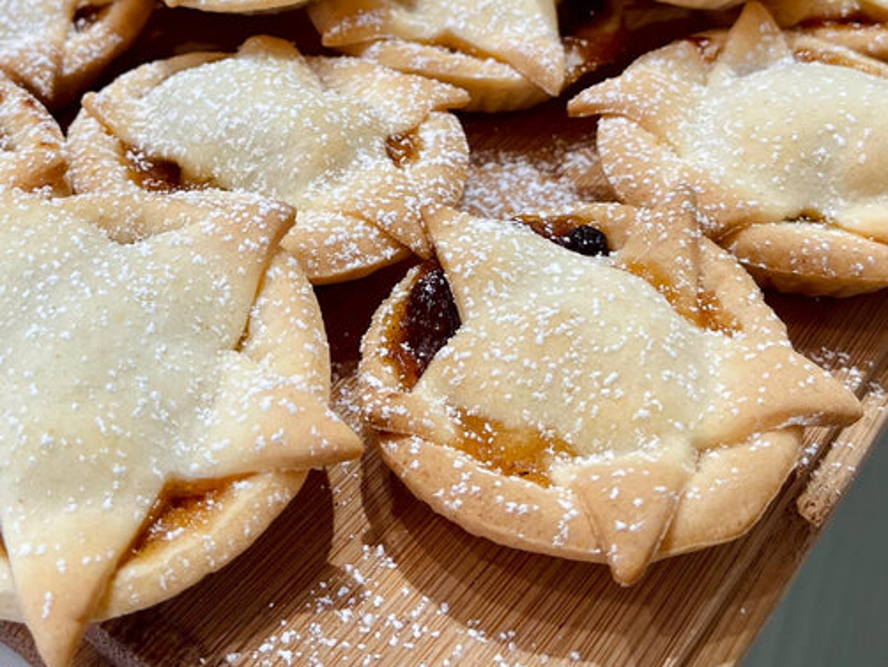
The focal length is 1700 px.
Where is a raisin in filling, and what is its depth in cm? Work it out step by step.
Location: (428, 319)
Endpoints: (416, 377), (439, 266)
Span in the image = √((439 - 416)² + (377 - 266)²) = 113 px
Actual span ≈ 1.7 cm
Distance = focal length × actual span / span in the image = 1700 × 1.7 / 113 = 25.6 cm
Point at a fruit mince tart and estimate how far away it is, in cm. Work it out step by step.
Location: (588, 386)
Endpoints: (365, 347), (849, 421)
Span in the image = √((849 - 365)² + (421 - 347)²) = 490 px
Actual span ≈ 7.0 cm
Distance = focal length × actual span / span in the image = 1700 × 7.0 / 490 = 24.3 cm
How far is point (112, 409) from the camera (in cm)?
23.0
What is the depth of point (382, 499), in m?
0.250
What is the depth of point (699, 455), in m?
0.241
